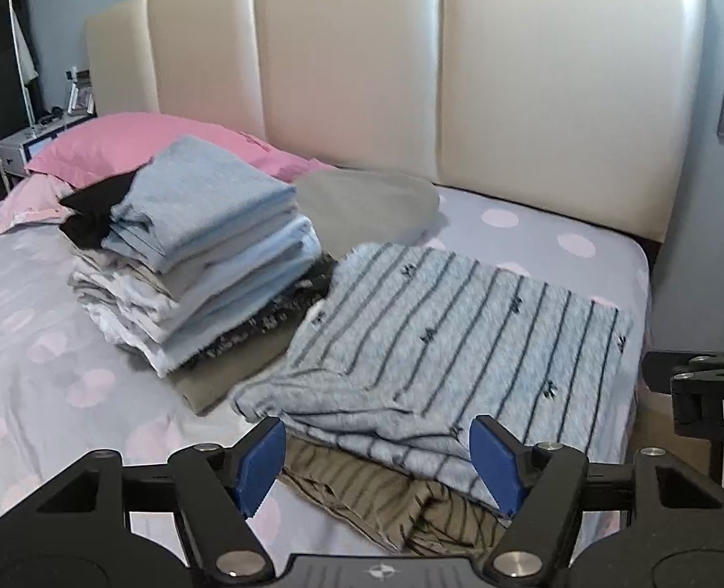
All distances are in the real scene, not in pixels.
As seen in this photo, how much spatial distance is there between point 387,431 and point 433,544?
0.285 feet

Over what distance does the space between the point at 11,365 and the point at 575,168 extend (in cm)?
98.5

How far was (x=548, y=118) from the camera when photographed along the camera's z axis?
0.746 metres

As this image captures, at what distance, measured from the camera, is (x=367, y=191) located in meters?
0.775

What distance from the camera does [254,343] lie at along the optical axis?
52.4 cm

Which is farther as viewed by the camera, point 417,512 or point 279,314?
point 279,314

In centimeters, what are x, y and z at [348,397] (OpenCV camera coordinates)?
(-1.0, 7.5, 33.9)

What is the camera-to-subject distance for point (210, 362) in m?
0.495

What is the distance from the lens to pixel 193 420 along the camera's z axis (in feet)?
1.558

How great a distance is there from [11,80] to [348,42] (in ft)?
6.584

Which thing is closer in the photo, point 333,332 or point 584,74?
point 333,332

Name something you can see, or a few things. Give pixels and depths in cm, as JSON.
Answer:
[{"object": "grey striped garment", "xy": [441, 335], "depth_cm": 39.2}, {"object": "pink pillow", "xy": [138, 139], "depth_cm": 90.2}, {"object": "grey pillow", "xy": [366, 202], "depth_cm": 74.2}, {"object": "cream headboard", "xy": [441, 69], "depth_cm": 80.7}, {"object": "olive striped garment", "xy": [404, 499], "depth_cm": 30.0}]

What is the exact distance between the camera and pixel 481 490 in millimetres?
287

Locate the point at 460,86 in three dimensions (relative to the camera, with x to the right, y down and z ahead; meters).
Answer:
(0.180, -0.388, 0.805)

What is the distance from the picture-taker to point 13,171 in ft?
4.759

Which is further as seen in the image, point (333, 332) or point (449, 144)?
point (449, 144)

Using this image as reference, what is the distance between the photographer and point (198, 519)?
70mm

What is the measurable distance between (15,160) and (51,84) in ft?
2.367
